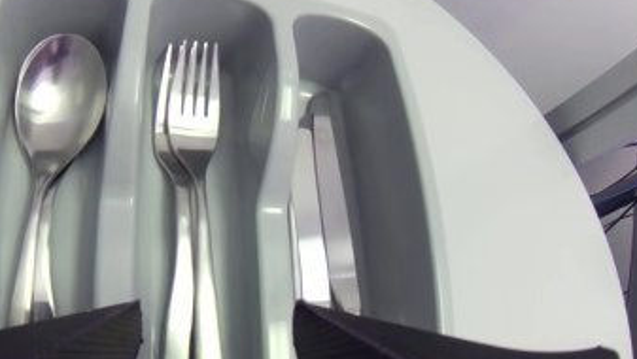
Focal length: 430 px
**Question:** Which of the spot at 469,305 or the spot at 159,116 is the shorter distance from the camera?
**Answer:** The spot at 159,116.

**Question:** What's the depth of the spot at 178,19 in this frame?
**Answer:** 18.2cm.

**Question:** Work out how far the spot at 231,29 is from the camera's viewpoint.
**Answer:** 19.3cm.

